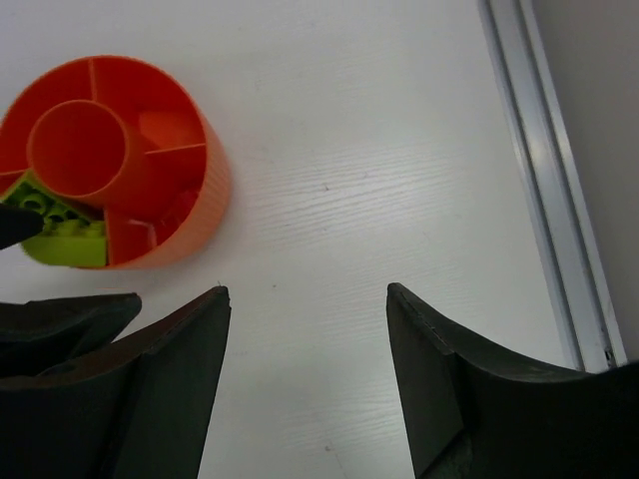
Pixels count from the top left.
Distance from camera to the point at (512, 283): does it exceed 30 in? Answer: No
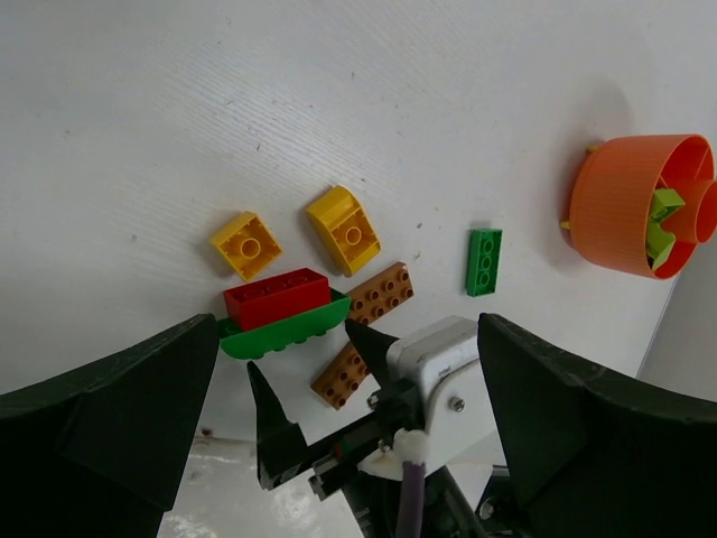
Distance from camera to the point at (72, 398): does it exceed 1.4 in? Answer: Yes
